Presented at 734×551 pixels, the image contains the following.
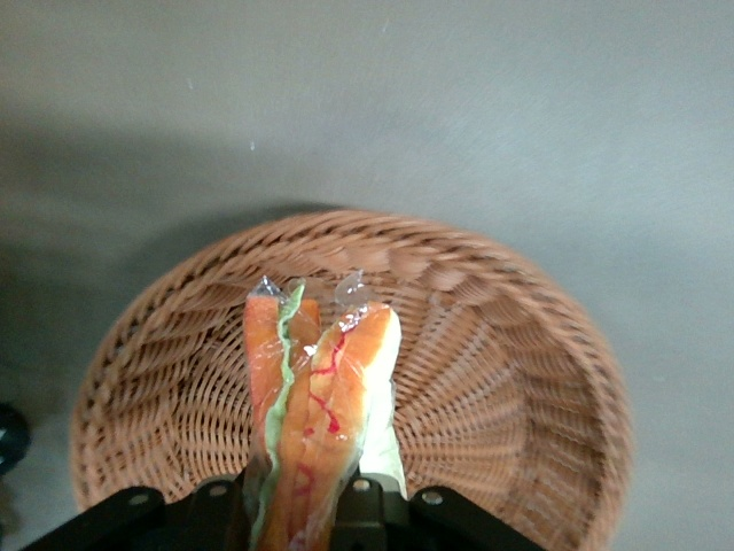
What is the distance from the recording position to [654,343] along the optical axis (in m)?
0.28

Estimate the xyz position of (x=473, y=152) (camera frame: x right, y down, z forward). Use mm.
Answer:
(55, -69, 238)

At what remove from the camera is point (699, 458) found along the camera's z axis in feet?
0.99

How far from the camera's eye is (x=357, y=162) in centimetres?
23.7

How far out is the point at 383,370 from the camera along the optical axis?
141 mm

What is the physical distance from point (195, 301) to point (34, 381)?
0.14 meters

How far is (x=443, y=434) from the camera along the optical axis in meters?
0.27

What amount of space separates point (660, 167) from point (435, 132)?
0.419ft

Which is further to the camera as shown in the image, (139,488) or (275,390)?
(275,390)

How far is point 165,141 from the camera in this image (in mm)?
230

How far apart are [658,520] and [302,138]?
1.160 feet

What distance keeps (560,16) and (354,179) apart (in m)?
0.13

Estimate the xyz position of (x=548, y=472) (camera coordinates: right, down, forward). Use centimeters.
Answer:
(10.7, 11.4, 26.5)

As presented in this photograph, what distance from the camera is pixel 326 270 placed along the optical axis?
0.749ft

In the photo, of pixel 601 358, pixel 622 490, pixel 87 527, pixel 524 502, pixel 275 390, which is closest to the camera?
pixel 87 527

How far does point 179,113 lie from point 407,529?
0.714 ft

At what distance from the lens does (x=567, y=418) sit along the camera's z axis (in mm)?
247

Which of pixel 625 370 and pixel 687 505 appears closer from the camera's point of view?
pixel 625 370

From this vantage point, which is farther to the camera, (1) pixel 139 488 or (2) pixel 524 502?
(2) pixel 524 502

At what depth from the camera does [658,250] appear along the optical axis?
0.26m

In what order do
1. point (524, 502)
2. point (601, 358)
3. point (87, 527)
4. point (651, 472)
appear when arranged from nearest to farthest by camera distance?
point (87, 527), point (601, 358), point (524, 502), point (651, 472)

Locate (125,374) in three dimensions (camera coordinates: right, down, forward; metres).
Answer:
(-0.121, 0.046, 0.218)

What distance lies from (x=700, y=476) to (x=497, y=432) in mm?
161
